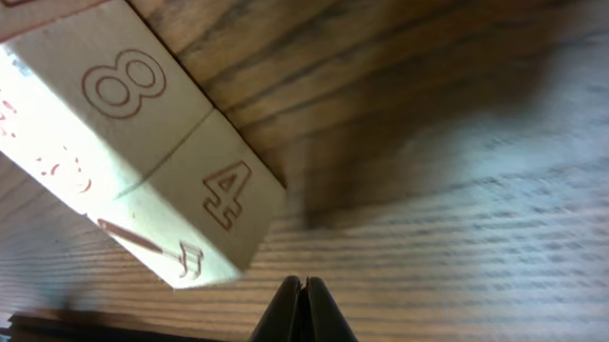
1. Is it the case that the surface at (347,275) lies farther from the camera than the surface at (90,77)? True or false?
True.
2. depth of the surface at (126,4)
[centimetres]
7.4 centimeters.
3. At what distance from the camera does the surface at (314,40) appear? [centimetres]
6.7 centimeters.
